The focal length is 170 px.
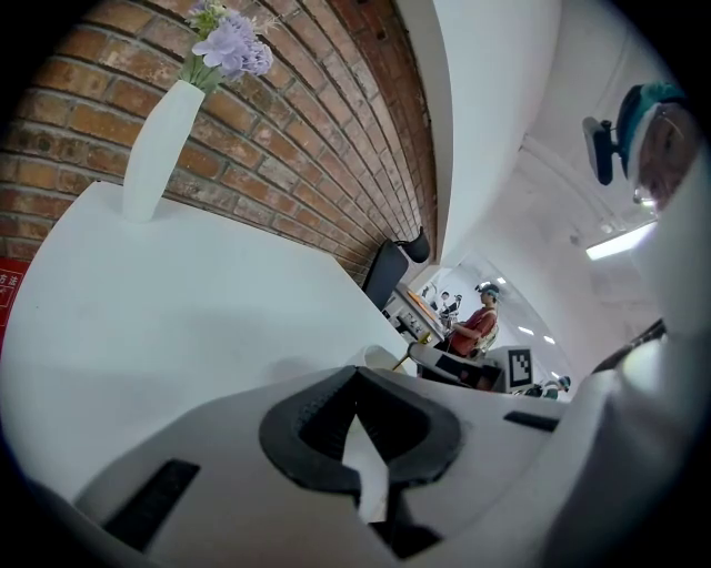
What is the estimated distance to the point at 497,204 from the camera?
2.477m

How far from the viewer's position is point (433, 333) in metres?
1.452

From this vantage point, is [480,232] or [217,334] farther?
[480,232]

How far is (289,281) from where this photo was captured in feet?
1.297

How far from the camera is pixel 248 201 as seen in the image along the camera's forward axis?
37.7cm

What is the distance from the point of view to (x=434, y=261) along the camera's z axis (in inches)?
116.47

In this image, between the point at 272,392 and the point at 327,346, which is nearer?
the point at 272,392

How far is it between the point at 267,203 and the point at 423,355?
521mm

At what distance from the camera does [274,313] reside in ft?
0.940

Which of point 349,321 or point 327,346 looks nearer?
point 327,346

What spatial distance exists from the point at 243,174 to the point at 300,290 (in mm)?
322

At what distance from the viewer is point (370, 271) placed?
95.1cm

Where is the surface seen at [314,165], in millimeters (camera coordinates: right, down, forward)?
(-119, -346, 425)

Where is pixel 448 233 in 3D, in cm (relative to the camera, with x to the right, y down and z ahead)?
(92.2, -50.2, 151.8)

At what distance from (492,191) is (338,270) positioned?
228.4 centimetres

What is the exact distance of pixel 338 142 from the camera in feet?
1.332

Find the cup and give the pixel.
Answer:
(380,358)

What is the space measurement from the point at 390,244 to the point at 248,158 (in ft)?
2.546
